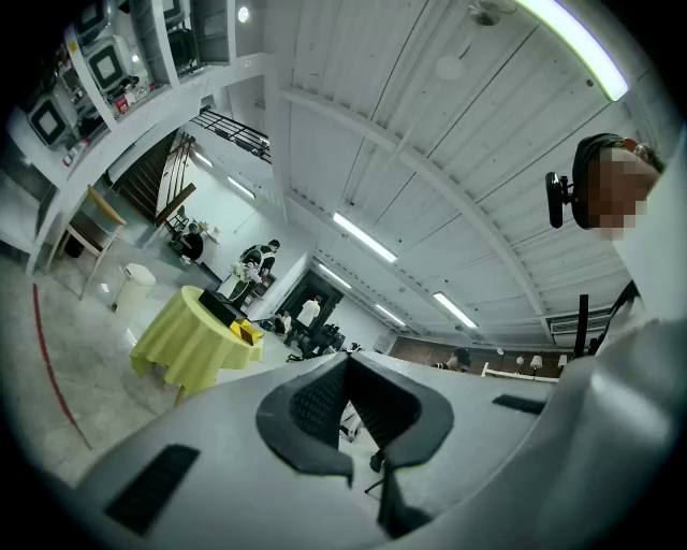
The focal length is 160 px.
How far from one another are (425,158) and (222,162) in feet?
19.489

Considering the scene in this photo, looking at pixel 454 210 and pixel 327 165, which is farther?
pixel 327 165

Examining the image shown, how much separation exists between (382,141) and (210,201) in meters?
5.134

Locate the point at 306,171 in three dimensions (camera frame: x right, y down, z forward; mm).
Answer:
(-706, -1885, 2644)

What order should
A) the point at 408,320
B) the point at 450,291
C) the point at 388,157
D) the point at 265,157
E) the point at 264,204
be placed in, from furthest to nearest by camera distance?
the point at 408,320, the point at 264,204, the point at 265,157, the point at 450,291, the point at 388,157

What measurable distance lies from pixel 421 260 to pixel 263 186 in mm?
4422

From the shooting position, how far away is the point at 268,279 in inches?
154.57

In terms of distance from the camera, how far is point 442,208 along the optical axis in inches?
71.59

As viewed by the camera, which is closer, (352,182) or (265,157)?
(352,182)

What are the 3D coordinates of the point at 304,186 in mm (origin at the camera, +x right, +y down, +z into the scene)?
(-834, -1800, 3038)

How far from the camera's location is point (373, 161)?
72.87 inches

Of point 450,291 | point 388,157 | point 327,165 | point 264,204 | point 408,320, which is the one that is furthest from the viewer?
point 408,320

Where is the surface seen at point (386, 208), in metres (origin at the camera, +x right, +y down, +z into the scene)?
(0.653, -1.015, 2.383)

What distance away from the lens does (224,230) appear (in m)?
3.870

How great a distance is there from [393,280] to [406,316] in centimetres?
205.9

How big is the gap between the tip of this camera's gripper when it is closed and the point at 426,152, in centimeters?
204.9

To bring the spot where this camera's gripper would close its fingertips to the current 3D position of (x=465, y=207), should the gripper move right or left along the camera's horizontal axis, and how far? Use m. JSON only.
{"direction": "right", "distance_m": 1.267}

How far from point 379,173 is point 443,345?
5267 millimetres

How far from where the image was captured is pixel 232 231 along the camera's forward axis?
3.937m

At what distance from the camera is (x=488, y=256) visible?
1.863 meters

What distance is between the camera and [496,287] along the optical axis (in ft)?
7.017

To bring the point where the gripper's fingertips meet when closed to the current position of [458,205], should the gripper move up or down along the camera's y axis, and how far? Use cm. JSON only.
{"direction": "up", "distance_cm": 78.4}

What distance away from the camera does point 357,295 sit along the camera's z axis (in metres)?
5.421

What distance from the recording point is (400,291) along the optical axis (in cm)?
431.8

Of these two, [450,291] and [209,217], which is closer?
[450,291]

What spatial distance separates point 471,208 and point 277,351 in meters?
4.381

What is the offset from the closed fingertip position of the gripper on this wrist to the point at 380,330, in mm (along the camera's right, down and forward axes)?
(1283, 1999, 5541)
